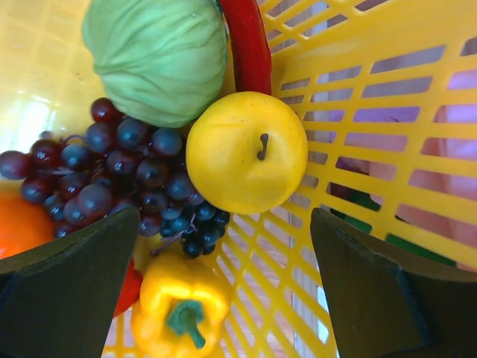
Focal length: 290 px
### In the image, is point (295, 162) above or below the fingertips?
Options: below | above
above

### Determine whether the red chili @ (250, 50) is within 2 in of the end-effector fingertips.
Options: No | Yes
No

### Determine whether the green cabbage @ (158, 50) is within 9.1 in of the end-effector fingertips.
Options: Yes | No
Yes

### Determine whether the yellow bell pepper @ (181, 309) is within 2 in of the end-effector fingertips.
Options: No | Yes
No

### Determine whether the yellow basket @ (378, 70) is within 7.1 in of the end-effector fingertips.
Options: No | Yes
Yes

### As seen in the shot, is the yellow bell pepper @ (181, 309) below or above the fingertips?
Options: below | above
below

